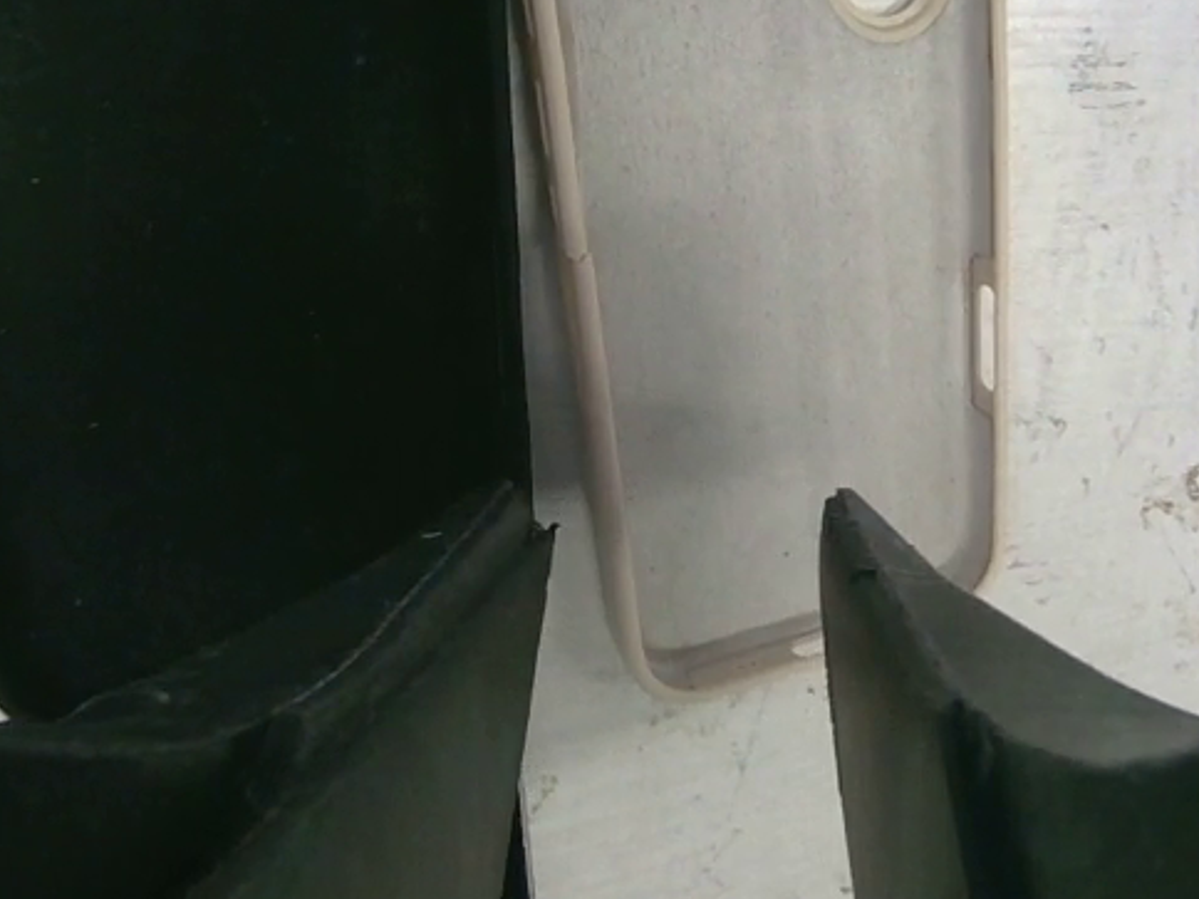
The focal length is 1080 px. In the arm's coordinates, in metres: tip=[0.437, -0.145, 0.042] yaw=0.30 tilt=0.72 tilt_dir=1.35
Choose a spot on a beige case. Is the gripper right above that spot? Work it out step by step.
Beige case: pixel (771, 224)
Going straight down, the gripper lands at: (604, 439)
Offset right in the picture: about 0.029 m
Offset up in the picture: about 0.034 m
Picture right, in the arm's axes = (cos(yaw), sin(yaw)) = (cos(0.30), sin(0.30)) = (0.955, 0.296)
Picture up, in the arm's axes = (-sin(yaw), cos(yaw)) = (-0.296, 0.955)
Move = offset right * picture right + offset up * picture up = 0.029 * (0.955, 0.296) + 0.034 * (-0.296, 0.955) = (0.018, 0.041) m
Goal = tip + move = (0.437, -0.145) + (0.018, 0.041) = (0.455, -0.104) m
Distance to move = sqrt(0.018^2 + 0.041^2) = 0.045 m
Lined up (within 0.02 m)? 0.045 >= 0.02, so no
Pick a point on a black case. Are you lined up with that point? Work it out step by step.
Black case: pixel (162, 224)
Going straight down, the gripper lands at: (604, 439)
Offset right in the picture: about -0.061 m
Offset up in the picture: about 0.039 m
Picture right, in the arm's axes = (cos(yaw), sin(yaw)) = (cos(0.30), sin(0.30)) = (0.955, 0.296)
Picture up, in the arm's axes = (-sin(yaw), cos(yaw)) = (-0.296, 0.955)
Move = offset right * picture right + offset up * picture up = -0.061 * (0.955, 0.296) + 0.039 * (-0.296, 0.955) = (-0.070, 0.019) m
Goal = tip + move = (0.437, -0.145) + (-0.070, 0.019) = (0.367, -0.126) m
Distance to move = sqrt((-0.070)^2 + 0.019^2) = 0.073 m
Lined up (within 0.02 m)? 0.073 >= 0.02, so no
